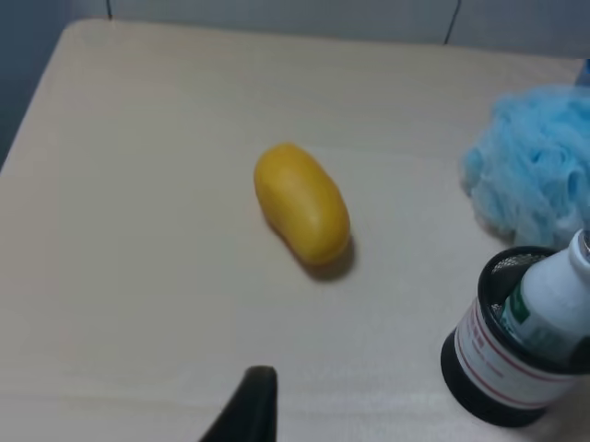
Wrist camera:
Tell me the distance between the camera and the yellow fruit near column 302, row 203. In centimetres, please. Around 42.5 cm.
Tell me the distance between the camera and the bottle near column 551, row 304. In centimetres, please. Around 31.7 cm.
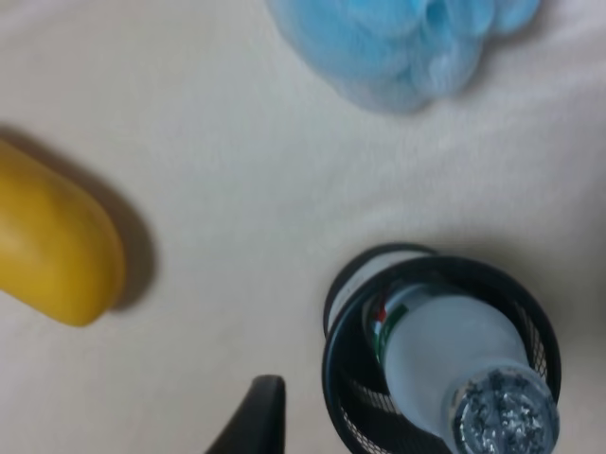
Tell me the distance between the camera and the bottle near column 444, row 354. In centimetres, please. Around 18.4 cm.
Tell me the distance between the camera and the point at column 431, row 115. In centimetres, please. Around 30.2 cm.
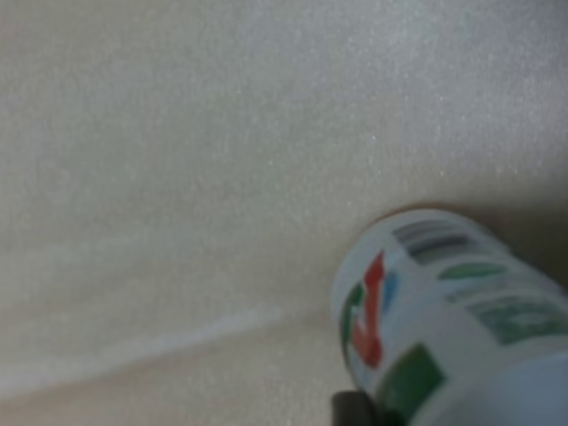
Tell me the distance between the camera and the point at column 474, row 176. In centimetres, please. Around 19.3 cm.
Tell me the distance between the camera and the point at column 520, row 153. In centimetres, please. Around 19.2 cm.
